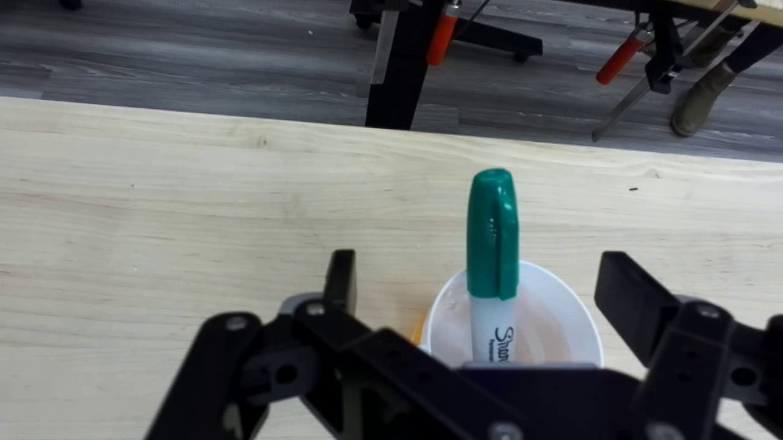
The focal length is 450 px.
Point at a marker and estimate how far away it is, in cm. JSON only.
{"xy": [493, 238], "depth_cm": 17.1}
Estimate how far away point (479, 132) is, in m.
1.443
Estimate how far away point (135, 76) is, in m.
1.338
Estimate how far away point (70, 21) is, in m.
1.391
